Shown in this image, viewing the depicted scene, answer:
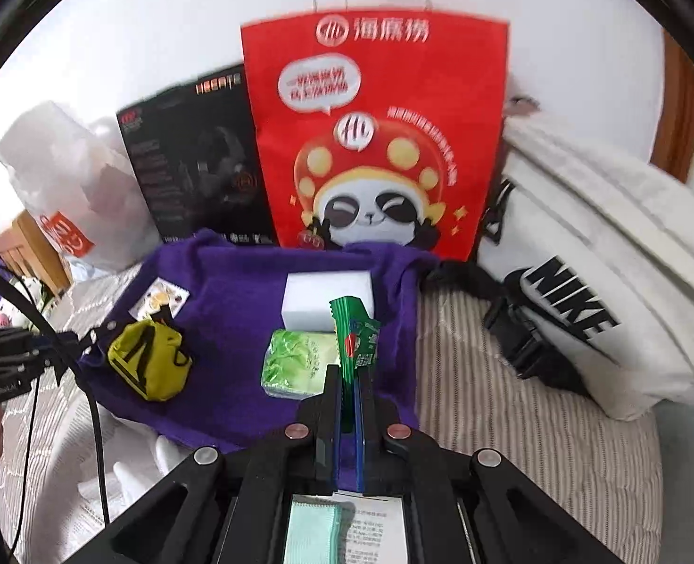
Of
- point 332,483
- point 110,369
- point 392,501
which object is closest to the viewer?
point 332,483

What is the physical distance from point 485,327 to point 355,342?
0.203 metres

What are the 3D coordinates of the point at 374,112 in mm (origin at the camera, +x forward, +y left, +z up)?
(221, -23, 148)

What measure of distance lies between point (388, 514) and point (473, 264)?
0.843ft

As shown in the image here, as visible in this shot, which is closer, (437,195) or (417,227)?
(437,195)

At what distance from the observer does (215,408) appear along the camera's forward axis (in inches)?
8.35

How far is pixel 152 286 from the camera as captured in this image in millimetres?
311

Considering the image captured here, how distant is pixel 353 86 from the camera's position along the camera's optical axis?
8.19 inches

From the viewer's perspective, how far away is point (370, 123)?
228 millimetres

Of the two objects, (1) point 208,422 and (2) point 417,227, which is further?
(2) point 417,227

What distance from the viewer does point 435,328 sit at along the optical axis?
0.271 meters

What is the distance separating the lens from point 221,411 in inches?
8.29

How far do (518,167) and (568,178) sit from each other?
0.052 m

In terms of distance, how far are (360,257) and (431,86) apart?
178mm

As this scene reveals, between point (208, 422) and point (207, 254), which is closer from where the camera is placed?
point (208, 422)

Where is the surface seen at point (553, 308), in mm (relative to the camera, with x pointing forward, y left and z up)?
(208, -182, -21)

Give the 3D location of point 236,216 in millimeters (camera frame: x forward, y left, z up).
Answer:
(340, 139, 84)

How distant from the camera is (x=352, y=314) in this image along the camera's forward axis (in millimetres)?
120

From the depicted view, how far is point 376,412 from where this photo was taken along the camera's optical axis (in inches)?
3.19

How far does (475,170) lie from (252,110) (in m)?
0.219

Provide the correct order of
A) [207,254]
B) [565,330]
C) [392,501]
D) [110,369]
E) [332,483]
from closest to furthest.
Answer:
[332,483]
[392,501]
[565,330]
[110,369]
[207,254]

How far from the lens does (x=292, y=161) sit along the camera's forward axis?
10.60 inches

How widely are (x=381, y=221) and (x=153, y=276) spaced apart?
293mm
